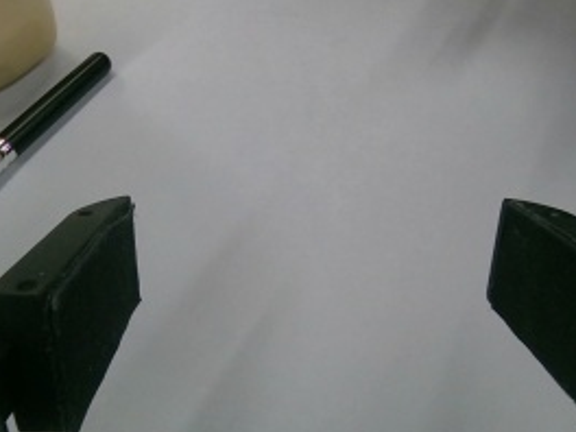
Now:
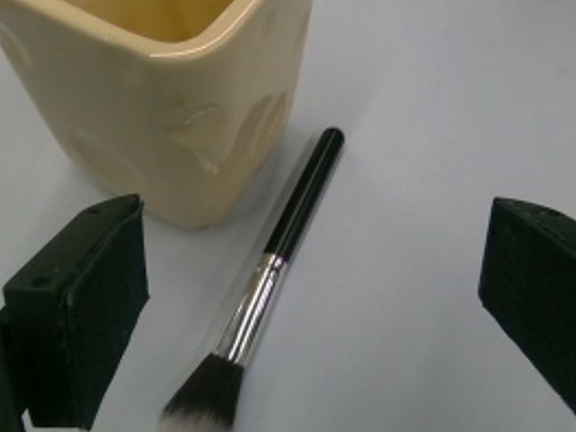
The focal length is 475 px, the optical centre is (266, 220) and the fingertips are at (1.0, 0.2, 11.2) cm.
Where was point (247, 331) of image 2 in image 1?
out of view
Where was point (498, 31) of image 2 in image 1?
[286, 6]
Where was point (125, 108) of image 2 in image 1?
out of view
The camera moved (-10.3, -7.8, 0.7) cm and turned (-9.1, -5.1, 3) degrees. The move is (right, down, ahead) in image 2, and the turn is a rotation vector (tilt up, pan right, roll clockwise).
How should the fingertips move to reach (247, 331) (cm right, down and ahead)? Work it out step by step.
Match in image 1: out of view, so can't triangulate
Estimated depth ≈ 19.3 cm
Right of the camera = (x - centre x) · depth / focal length = (247 - 266) · 19.3 / 475 = -0.8 cm
Down from the camera = (y - centre y) · depth / focal length = (331 - 220) · 19.3 / 475 = 4.5 cm
Offset = (right, down, depth) - fingertips = (-0.8, 4.5, 19.3) - (1.0, 0.2, 11.2) = (-1.8, 4.3, 8.1) cm
Between the fingers? no
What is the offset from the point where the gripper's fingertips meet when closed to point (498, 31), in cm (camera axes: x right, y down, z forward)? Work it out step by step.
Match in image 1: (286, 6)
Lens distortion: small
Without the rotation = (286, 6) rotated by (9.1, 5.1, -3) degrees = (318, -97)
Disparity in x = 318 - 498 = -180 px
Pixels from centre = 318 - 266 = 52 px
Depth = (focal length · move right - pixels from centre · move ahead) / disparity = (475 · (-10.3) - 52 · 0.7) / (-180) = (-4892.5 - 36.4) / (-180) = -4928.9 / (-180) = 27.4 cm
Right of the camera ≈ 13.5 cm
Down from the camera ≈ -11.0 cm
Offset = (right, down, depth) - fingertips = (13.5, -11.0, 27.4) - (1.0, 0.2, 11.2) = (12.5, -11.2, 16.2) cm
Between the fingers? no
